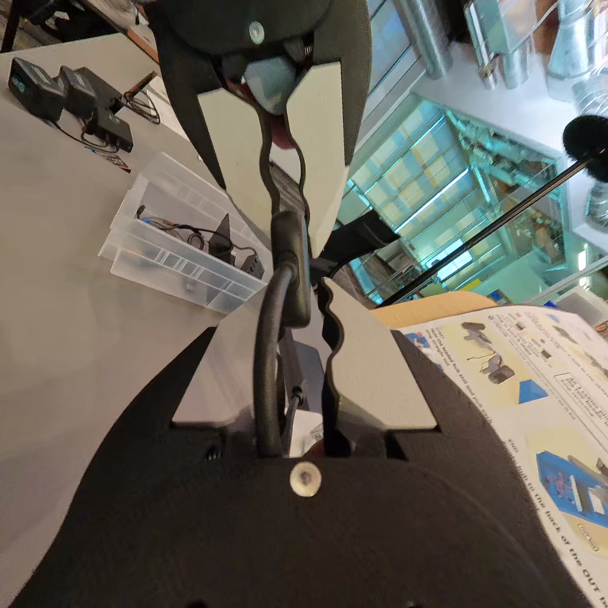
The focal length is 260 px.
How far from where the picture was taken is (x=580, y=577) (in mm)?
191

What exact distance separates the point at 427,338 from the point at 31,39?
9.615ft

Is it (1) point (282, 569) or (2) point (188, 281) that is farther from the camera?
(2) point (188, 281)

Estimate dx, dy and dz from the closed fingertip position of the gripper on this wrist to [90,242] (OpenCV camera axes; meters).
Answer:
(-0.284, -0.067, 0.185)

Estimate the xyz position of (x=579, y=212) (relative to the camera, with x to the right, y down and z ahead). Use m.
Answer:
(3.149, -1.049, 2.918)

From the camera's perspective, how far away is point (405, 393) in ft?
0.23

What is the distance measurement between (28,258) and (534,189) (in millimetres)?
5205

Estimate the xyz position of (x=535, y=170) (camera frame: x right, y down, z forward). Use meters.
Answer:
(3.320, -1.915, 3.651)

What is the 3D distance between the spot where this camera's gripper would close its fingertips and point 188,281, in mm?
271

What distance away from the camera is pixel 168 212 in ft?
1.56

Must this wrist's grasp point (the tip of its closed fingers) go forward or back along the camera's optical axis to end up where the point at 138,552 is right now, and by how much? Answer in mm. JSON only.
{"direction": "back", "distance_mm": 112}

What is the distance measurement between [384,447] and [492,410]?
0.28 meters

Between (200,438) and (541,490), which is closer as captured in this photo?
(200,438)

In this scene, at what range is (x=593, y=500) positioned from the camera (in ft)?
0.72

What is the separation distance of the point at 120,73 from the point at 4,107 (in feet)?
2.39

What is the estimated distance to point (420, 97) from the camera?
4.06 meters

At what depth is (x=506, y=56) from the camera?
269.8 cm

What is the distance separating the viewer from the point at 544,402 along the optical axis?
27.0 cm

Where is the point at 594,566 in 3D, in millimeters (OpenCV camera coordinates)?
(222, 200, 194)

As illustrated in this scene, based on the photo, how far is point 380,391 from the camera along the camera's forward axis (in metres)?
0.07

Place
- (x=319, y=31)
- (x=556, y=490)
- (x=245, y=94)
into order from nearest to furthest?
(x=319, y=31), (x=245, y=94), (x=556, y=490)

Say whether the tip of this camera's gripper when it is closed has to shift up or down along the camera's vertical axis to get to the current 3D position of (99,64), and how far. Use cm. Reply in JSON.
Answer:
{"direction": "up", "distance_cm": 74.6}

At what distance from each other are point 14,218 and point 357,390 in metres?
0.42

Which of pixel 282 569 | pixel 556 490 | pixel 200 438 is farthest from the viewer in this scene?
pixel 556 490

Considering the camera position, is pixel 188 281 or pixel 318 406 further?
pixel 318 406

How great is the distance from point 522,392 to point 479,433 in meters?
0.30

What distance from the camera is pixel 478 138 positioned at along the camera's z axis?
405.0 centimetres
